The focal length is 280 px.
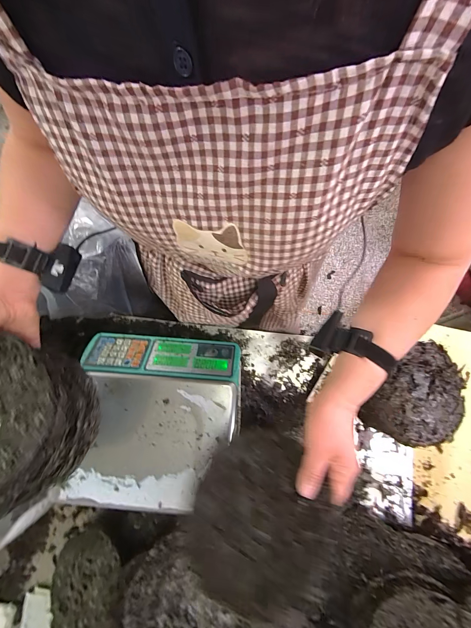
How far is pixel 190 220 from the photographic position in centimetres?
22.7

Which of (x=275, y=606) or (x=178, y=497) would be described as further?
(x=178, y=497)

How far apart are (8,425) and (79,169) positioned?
304 millimetres

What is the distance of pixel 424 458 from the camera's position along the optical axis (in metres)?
0.649

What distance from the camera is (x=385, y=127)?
165 mm

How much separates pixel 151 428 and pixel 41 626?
0.564 m

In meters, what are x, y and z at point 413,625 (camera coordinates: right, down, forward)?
(0.301, 0.526, 0.465)

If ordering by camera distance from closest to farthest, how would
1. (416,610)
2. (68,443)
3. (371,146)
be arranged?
1. (371,146)
2. (68,443)
3. (416,610)

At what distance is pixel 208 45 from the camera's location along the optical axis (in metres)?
0.142

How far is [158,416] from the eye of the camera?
0.511m

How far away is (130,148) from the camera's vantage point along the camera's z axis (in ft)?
0.619

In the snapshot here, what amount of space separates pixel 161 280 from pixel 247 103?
1.061 ft

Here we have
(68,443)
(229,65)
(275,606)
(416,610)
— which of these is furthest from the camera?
(416,610)

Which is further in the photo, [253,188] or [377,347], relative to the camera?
[377,347]

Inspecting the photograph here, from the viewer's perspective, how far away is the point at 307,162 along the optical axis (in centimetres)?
17.7

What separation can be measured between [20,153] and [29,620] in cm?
94.3

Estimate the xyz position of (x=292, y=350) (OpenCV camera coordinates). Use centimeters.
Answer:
(14.7, 9.5, 71.5)

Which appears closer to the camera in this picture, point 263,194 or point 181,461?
point 263,194

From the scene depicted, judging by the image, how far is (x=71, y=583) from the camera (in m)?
0.567

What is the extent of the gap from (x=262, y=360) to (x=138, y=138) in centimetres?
59.9

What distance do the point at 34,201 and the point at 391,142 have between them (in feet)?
1.381

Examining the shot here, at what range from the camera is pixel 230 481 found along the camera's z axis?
38.4cm

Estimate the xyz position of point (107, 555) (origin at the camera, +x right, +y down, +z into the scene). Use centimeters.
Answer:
(-25.4, 48.0, 54.7)
